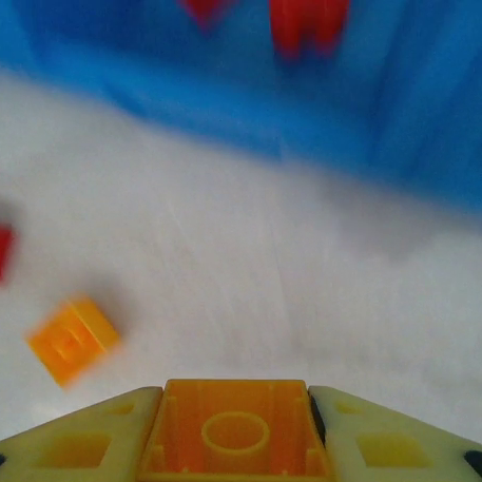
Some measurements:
Am I right that the orange lego at (79,334) is wider than 6 cm?
no
